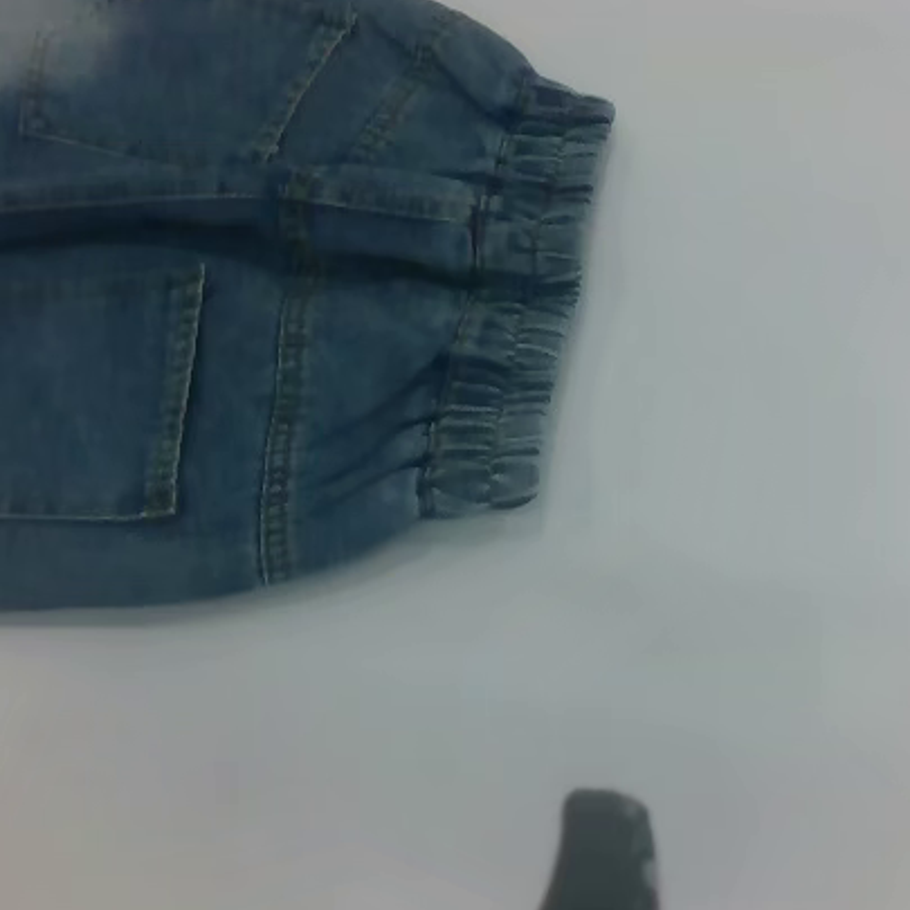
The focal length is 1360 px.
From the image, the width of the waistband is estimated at 3.6cm.
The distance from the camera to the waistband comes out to 49.9cm.
